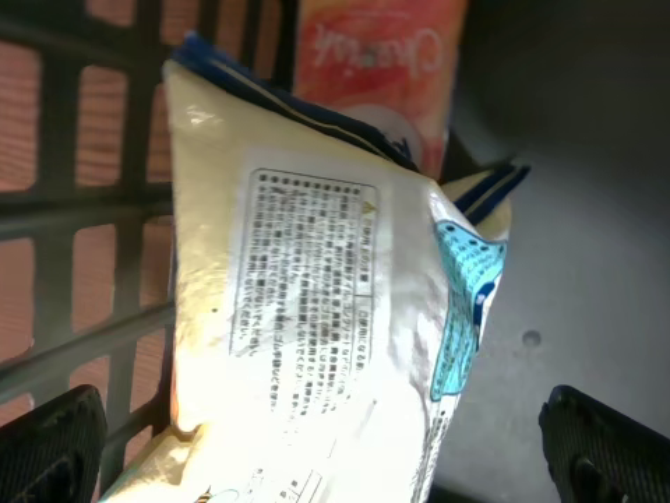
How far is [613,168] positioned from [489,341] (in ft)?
0.254

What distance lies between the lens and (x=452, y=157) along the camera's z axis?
0.564ft

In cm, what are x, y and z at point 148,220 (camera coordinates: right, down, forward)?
(-5.0, -0.8, 12.1)

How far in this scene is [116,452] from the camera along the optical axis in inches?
5.24

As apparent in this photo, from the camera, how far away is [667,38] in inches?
5.86

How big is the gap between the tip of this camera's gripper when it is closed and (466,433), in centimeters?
12.3

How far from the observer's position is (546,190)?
16.6cm

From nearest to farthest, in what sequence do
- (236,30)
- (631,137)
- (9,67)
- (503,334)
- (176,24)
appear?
(9,67) → (176,24) → (236,30) → (631,137) → (503,334)

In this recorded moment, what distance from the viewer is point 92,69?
0.092 metres

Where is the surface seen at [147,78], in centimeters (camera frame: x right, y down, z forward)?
(-4.5, -4.2, 10.8)

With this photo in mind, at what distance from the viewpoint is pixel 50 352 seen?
0.100 meters

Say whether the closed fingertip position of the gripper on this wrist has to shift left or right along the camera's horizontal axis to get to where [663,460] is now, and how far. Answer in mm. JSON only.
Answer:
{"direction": "right", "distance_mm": 52}

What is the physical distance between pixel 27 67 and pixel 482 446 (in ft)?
0.660

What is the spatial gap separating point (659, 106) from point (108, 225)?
6.88 inches

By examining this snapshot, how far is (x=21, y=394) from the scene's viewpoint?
9.5 cm

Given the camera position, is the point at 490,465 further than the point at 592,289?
Yes

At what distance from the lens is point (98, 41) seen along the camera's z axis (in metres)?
0.092

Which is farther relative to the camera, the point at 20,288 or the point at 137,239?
the point at 137,239

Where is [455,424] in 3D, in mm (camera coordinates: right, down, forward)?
(51, 73, 194)

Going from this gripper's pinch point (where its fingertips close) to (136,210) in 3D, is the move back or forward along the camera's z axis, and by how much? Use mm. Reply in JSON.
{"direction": "forward", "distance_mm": 20}

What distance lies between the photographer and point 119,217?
0.110 metres

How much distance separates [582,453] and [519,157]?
114mm

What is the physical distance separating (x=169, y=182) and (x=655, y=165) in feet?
0.524

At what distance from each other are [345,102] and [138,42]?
6.4cm

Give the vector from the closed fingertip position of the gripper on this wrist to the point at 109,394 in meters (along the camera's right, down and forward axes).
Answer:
(-0.058, 0.006, 0.028)

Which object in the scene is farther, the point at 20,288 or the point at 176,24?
the point at 176,24

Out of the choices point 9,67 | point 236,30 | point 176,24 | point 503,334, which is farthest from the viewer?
point 503,334
